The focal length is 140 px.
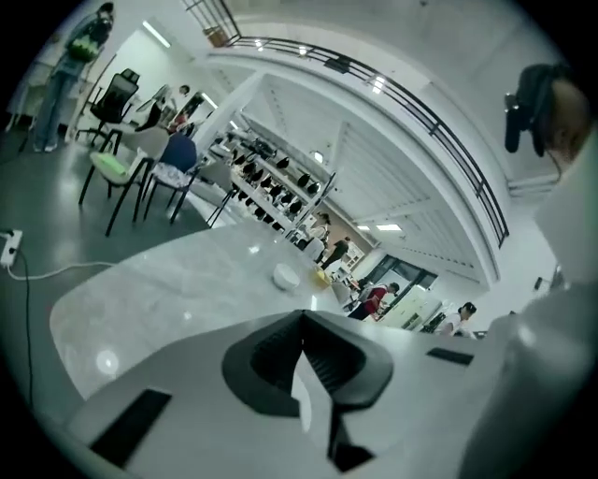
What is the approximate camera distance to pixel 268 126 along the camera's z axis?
5.230 feet

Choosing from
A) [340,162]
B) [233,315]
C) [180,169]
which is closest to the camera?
[233,315]

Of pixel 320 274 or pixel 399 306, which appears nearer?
pixel 320 274

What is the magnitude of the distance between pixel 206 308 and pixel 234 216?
1805 millimetres

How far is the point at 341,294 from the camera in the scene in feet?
2.717

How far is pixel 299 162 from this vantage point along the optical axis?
2091 millimetres

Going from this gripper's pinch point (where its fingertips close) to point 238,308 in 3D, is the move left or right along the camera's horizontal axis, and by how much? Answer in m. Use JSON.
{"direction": "left", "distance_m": 0.135}

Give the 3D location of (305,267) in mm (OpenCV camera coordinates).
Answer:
(40, 156, 864)

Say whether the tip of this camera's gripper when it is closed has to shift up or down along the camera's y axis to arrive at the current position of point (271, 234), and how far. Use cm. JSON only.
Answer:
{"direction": "up", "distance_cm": 10.5}

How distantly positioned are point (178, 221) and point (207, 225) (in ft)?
1.418

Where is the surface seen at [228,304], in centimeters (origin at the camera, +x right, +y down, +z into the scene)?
(-14.4, 12.9, 26.0)

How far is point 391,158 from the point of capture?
1828 mm

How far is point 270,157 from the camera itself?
182.1 cm

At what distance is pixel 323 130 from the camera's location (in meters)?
2.436

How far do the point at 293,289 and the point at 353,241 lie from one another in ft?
14.518

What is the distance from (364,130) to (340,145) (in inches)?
43.10

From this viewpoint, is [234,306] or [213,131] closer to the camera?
[234,306]

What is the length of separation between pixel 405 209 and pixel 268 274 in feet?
10.132

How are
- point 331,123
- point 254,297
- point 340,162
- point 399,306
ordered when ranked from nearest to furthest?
point 254,297 → point 331,123 → point 399,306 → point 340,162

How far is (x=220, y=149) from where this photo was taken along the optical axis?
1759 millimetres

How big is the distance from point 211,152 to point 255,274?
90.40 inches

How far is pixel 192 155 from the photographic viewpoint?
1193mm

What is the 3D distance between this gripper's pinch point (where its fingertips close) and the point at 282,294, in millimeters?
355

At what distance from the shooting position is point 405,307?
2.390 m

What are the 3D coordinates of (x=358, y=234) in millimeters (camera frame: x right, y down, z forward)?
(1986, -254, 4485)

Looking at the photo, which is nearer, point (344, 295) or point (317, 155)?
point (344, 295)

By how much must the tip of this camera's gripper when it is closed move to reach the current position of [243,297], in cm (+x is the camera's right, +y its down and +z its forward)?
(-13.9, 7.7, 20.0)
